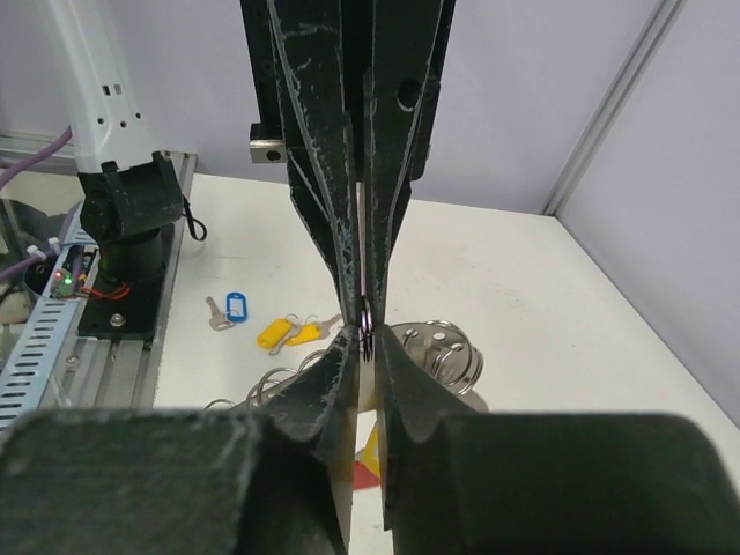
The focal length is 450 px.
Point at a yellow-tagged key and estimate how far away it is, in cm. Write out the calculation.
Position in the image: (281, 326)
Opposite edges: (260, 347), (287, 320)
Apparent size = sqrt((287 - 260)^2 + (347 - 320)^2) = 38 px
Real size: about 4.4 cm
Distance = focal length * real size / apparent size = 450 * 4.4 / 38 = 52.1 cm
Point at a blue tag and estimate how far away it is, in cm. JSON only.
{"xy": [237, 315], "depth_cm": 50.5}
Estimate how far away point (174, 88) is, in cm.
68.2
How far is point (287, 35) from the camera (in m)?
0.13
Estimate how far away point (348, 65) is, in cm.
14.2
